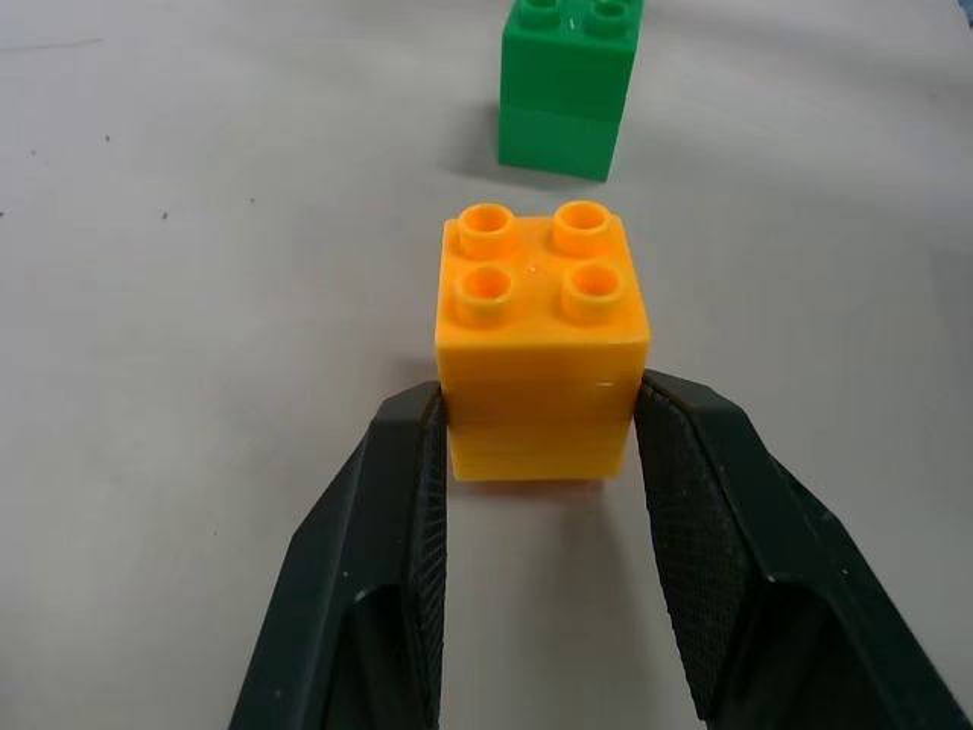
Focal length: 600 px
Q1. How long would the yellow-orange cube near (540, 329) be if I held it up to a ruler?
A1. 0.046m

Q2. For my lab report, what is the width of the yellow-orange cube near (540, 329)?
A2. 0.030m

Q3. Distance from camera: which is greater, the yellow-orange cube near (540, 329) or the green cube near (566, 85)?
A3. the green cube

